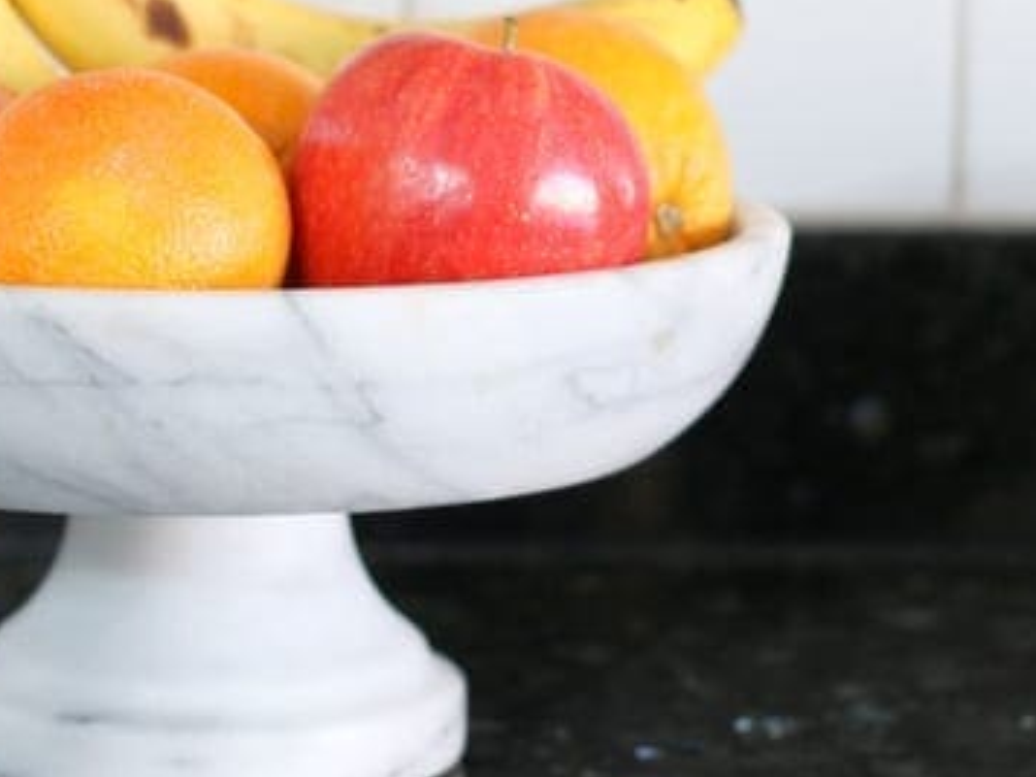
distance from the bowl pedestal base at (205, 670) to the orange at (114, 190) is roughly 12.5 cm
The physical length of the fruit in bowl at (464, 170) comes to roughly 7.5 cm.
